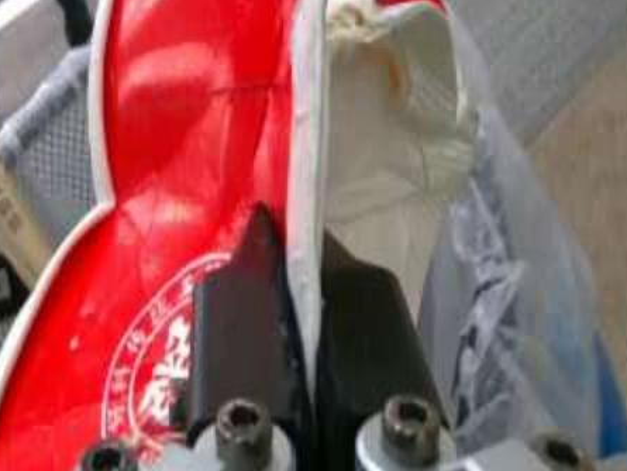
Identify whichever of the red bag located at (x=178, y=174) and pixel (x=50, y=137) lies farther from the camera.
pixel (x=50, y=137)

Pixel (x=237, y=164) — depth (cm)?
13.9 cm

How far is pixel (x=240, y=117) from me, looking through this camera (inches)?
5.5 in

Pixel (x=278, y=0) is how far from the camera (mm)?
143 mm

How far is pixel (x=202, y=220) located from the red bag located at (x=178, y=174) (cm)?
1.0 cm

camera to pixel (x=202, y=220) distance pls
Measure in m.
0.137 m

